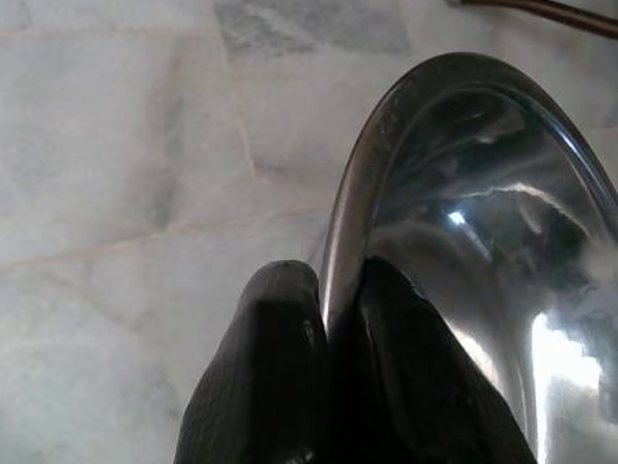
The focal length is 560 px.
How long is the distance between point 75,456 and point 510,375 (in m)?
0.563

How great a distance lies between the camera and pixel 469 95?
0.137 m

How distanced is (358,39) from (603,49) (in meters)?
0.384

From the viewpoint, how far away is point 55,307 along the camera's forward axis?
0.621 metres

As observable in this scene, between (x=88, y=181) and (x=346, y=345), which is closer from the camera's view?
(x=346, y=345)

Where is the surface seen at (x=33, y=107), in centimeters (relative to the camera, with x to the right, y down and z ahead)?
(-33.1, -15.0, 65.6)

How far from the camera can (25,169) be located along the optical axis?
64.1cm

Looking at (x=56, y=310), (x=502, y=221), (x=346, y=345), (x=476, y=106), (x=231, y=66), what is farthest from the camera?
(x=231, y=66)

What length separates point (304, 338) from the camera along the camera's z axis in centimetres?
6.7

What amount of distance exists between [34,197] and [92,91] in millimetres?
149

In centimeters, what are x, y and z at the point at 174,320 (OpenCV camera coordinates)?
(-15.8, 10.4, 64.7)

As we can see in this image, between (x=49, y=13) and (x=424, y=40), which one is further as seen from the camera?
(x=424, y=40)

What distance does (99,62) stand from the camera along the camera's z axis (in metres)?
0.683

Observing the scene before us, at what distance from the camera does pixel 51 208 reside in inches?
25.16

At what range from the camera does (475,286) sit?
184 mm

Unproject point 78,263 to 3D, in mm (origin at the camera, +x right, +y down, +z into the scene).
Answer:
(-267, 37, 634)

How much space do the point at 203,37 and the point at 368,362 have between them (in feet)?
2.360

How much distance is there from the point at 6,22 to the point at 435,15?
0.579 meters

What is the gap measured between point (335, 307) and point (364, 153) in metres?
0.028

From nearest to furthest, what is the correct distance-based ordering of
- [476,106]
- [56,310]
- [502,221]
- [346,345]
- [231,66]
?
[346,345], [476,106], [502,221], [56,310], [231,66]

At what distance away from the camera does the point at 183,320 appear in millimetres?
649

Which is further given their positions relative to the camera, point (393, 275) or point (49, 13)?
point (49, 13)

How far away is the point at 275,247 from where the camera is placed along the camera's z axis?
687 millimetres
